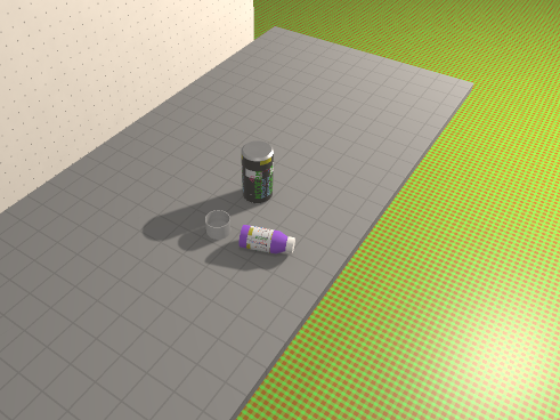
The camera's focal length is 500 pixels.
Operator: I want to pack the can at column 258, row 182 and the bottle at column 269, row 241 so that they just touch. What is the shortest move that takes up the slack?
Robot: around 94 mm
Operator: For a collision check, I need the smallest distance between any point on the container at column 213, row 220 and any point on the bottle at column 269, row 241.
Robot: around 32 mm
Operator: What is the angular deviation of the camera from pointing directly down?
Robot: around 47°
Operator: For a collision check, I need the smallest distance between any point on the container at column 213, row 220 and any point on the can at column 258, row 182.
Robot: around 78 mm
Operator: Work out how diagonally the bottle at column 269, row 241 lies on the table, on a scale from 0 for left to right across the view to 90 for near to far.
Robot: around 13°
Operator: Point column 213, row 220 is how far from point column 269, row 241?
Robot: around 146 mm
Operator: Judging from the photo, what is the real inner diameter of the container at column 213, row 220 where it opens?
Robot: around 48 mm
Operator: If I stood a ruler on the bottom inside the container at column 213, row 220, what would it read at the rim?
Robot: around 28 mm
